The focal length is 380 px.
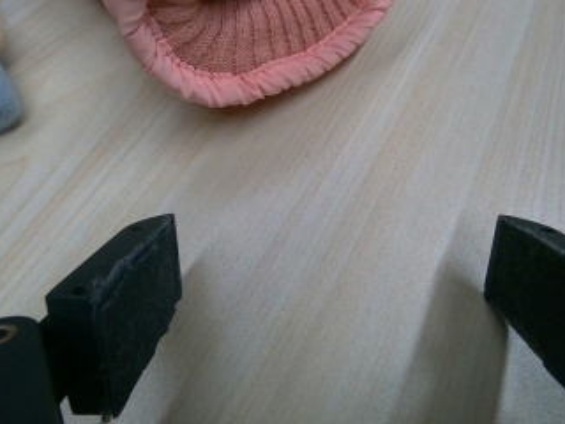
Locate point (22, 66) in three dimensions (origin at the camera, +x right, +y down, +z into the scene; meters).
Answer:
(-0.097, -0.055, 0.146)

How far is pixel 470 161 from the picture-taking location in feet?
0.392

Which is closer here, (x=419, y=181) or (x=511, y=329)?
(x=511, y=329)

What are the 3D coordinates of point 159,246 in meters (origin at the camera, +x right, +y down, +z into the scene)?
(-0.025, 0.007, 0.078)

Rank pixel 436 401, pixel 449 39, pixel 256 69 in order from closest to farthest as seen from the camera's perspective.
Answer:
pixel 436 401
pixel 256 69
pixel 449 39

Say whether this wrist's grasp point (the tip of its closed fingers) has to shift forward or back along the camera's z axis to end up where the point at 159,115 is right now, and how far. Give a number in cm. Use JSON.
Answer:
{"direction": "forward", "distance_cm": 2.0}

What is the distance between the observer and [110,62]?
145 millimetres

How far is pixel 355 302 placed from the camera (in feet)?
0.327

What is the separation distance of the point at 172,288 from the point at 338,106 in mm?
83

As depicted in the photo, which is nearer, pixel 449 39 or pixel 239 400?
pixel 239 400

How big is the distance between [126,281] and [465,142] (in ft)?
0.360

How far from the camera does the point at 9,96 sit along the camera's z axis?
0.415ft

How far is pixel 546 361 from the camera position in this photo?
73 mm

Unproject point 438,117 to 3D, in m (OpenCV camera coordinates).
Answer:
(0.054, -0.032, 0.128)

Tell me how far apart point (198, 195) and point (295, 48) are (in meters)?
0.056

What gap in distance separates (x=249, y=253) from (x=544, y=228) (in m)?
0.071

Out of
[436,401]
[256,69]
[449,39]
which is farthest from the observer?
[449,39]

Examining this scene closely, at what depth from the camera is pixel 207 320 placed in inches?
3.89

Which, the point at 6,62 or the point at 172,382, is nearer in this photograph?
the point at 172,382

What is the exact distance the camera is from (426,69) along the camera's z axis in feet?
0.457

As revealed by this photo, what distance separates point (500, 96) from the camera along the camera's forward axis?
13.2 cm

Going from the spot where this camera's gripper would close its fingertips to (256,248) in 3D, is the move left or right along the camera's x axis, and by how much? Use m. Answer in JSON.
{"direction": "left", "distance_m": 0.023}

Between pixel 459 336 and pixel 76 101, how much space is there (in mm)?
143

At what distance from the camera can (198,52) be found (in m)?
0.105

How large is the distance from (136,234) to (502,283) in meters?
0.079

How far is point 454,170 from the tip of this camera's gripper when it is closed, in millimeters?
44

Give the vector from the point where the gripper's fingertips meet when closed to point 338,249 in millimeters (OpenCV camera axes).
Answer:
(0, 4, -5)
